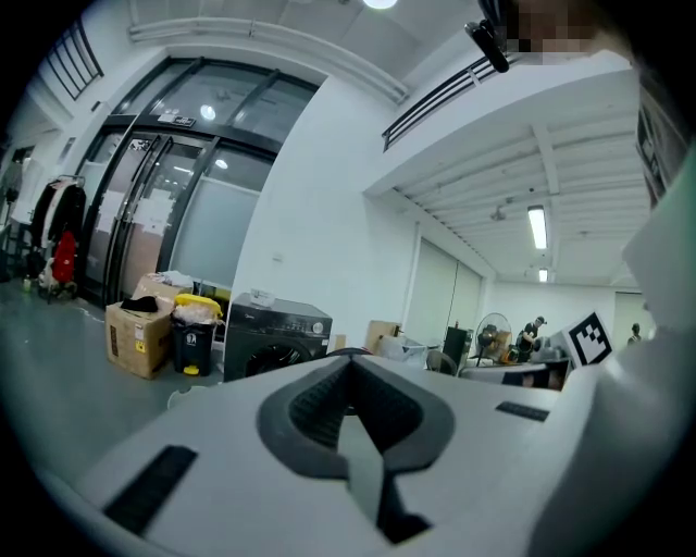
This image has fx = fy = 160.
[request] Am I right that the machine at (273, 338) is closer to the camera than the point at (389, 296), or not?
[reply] yes
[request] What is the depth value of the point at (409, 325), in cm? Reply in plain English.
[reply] Along the camera's viewing axis, the point at (409, 325) is 272.8 cm out.
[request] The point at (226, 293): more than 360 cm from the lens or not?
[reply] no
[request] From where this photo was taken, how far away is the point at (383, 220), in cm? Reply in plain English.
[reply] The range from the camera to the point at (383, 220) is 223.7 cm.
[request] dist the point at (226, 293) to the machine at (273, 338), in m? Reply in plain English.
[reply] The direct distance between the point at (226, 293) and the machine at (273, 338) works out to 1.485 m.
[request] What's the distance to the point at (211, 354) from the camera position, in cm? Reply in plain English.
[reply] The range from the camera to the point at (211, 354) is 139.1 cm.
